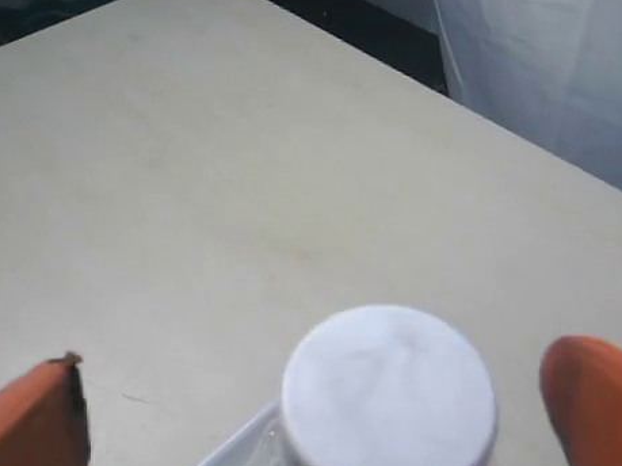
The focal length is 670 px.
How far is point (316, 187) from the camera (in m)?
0.49
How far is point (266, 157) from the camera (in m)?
0.51
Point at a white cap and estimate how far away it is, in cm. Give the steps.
Pixel: (390, 408)
Edges: (282, 426), (495, 426)
Apparent size = 495 − 282 = 213 px
Real size ≈ 3.7 cm
Depth = focal length × real size ÷ apparent size = 670 × 3.7 ÷ 213 = 11.6 cm
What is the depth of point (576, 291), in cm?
41.6
